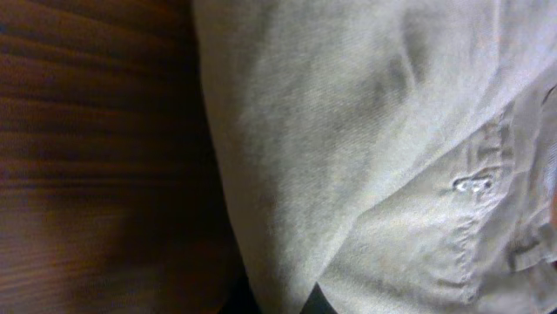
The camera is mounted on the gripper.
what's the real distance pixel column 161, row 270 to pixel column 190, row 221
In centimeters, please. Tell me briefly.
Best guess: 1.6 cm.
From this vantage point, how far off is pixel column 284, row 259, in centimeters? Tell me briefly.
Depth: 7.7 cm.
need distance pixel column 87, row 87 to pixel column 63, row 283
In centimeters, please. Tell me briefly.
Looks like 4.7 cm.
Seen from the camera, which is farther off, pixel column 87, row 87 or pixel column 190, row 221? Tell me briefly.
Farther: pixel column 190, row 221
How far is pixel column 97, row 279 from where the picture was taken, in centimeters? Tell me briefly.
About 7.1 cm from the camera.
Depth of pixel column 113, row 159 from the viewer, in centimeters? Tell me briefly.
Close to 7.0 cm.
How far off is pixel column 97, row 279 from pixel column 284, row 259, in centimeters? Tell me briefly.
approx 4.8 cm
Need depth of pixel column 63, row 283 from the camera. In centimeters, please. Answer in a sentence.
It's about 6.7 cm away.
